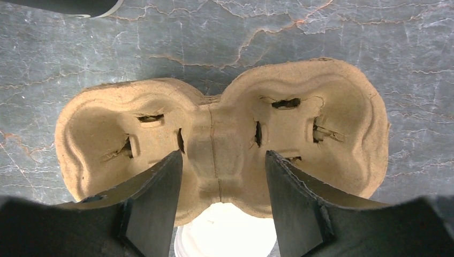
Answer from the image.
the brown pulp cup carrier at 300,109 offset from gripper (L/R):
right 5.9 cm
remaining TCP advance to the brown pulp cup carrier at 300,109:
4.4 cm
